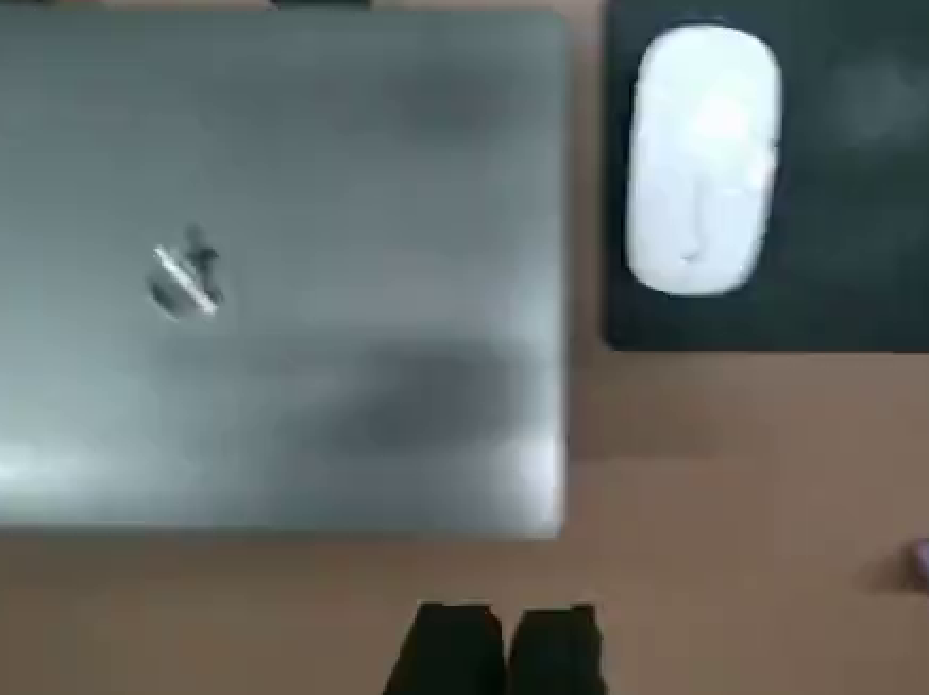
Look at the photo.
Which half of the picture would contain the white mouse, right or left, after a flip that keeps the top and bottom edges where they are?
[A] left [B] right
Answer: A
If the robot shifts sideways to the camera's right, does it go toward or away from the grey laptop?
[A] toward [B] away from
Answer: B
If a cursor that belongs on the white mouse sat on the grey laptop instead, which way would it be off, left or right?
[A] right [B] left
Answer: B
